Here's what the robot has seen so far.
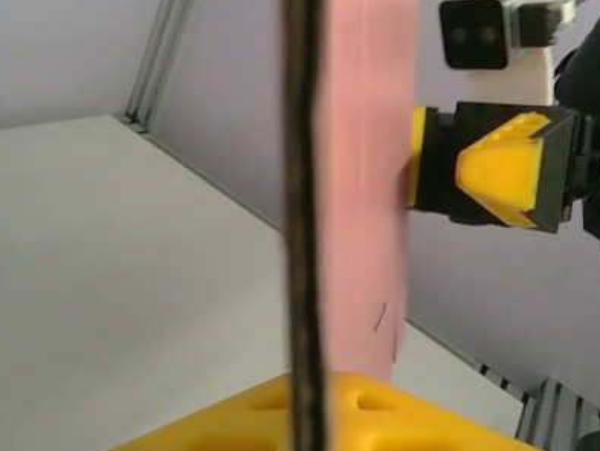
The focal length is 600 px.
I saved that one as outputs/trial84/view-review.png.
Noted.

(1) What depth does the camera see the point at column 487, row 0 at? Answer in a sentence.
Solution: The estimated depth of the point at column 487, row 0 from the camera is 0.306 m.
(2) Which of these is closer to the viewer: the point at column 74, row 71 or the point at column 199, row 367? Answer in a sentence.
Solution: Between the point at column 74, row 71 and the point at column 199, row 367, the one more in the foreground is the point at column 199, row 367.
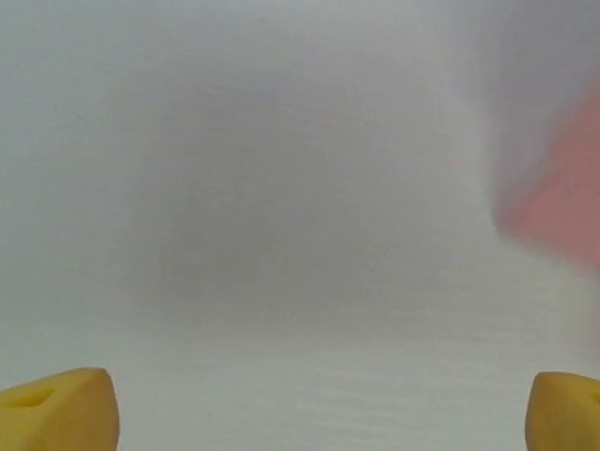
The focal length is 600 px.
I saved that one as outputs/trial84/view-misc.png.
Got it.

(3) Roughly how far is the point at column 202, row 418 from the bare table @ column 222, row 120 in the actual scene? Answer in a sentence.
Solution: distance from the point at column 202, row 418 to the bare table @ column 222, row 120 is roughly 0.082 m
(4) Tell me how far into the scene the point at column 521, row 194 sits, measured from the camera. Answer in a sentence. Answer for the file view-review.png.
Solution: The depth of the point at column 521, row 194 is 0.271 m.
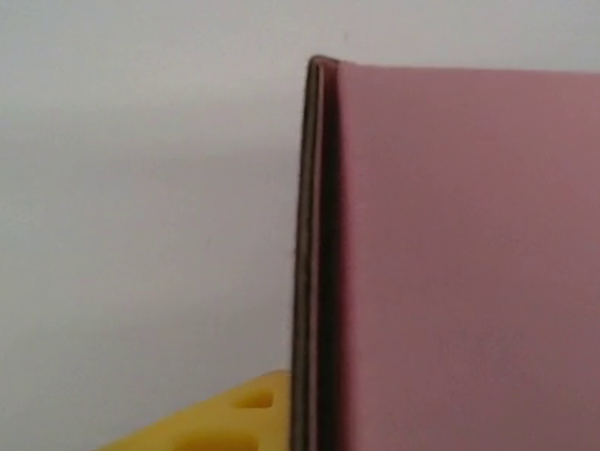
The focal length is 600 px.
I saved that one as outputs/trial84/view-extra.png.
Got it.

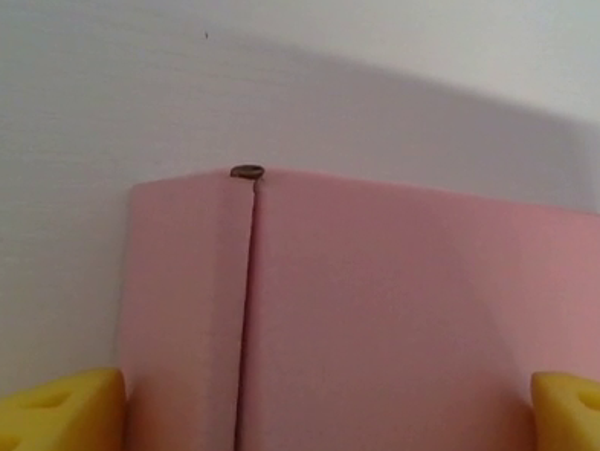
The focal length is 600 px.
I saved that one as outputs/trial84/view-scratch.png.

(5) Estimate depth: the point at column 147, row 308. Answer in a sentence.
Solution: The photo places the point at column 147, row 308 at a depth of 0.095 m.
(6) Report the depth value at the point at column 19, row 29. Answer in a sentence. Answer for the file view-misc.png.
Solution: The camera sees the point at column 19, row 29 at a depth of 0.170 m.
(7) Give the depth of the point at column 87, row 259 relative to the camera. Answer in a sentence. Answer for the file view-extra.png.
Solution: Looking through the camera, the point at column 87, row 259 is about 0.208 m away.
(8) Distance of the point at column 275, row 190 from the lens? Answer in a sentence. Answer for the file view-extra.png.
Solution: The distance between the camera and the point at column 275, row 190 comes out to 0.225 m.
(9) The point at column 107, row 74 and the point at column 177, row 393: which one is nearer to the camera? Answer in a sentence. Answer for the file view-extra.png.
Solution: Looking at the point at column 107, row 74 and the point at column 177, row 393, the camera sits closer to the point at column 177, row 393.
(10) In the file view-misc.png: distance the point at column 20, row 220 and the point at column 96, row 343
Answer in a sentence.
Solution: The direct distance between the point at column 20, row 220 and the point at column 96, row 343 works out to 0.039 m.
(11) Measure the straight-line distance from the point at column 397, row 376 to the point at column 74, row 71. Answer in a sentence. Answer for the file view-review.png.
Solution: As the crow flies, the point at column 397, row 376 to the point at column 74, row 71 is 0.596 m.
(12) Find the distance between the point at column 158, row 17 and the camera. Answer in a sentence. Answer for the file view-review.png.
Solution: Looking through the camera, the point at column 158, row 17 is about 0.902 m away.
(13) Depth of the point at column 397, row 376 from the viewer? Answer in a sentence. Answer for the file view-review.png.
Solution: Relative to the camera, the point at column 397, row 376 sits at a depth of 0.661 m.
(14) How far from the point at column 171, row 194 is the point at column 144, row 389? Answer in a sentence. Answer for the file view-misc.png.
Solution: The segment joining the point at column 144, row 389 and the point at column 171, row 194 has a length of 0.052 m.
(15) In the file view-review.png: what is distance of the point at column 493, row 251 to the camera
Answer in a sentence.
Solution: From the lens, the point at column 493, row 251 is about 0.773 m away.
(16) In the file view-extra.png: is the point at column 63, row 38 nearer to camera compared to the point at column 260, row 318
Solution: No.
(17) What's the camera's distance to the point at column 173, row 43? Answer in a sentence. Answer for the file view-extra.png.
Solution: The z-distance from the camera to the point at column 173, row 43 is 0.268 m.
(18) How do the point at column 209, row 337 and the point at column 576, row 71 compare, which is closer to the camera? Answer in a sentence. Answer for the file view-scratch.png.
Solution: Of the point at column 209, row 337 and the point at column 576, row 71, the camera is closer to the point at column 209, row 337.
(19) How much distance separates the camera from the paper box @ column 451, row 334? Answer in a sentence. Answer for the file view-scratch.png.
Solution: The camera is separated from the paper box @ column 451, row 334 by 0.089 m.
